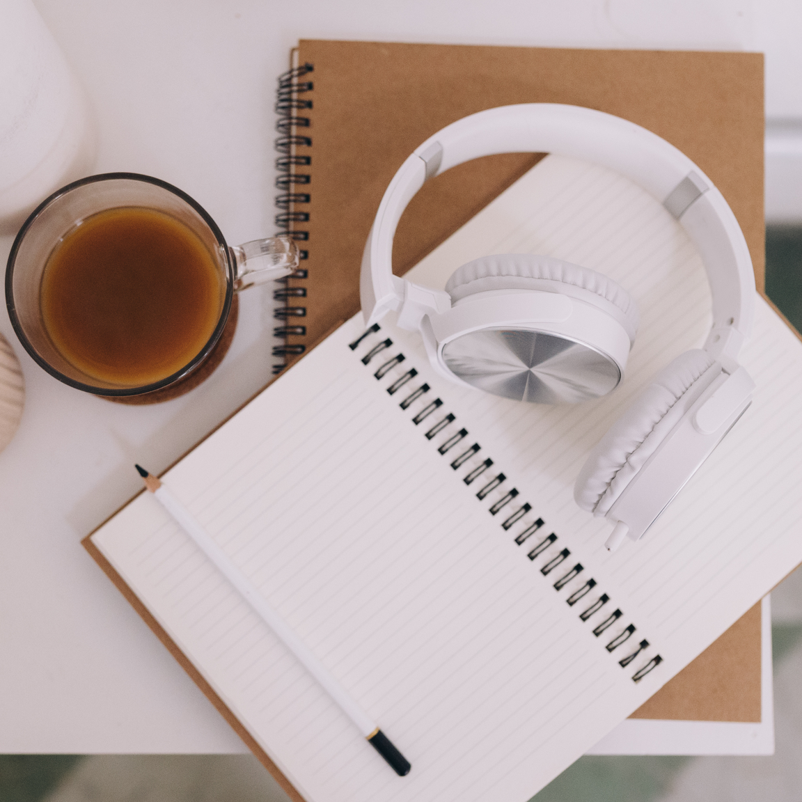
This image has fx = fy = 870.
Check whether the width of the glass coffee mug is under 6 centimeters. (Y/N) N.
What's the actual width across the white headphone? 17.7 centimeters.
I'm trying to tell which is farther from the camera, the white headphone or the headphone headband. The headphone headband.
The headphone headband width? 15.5 centimeters.
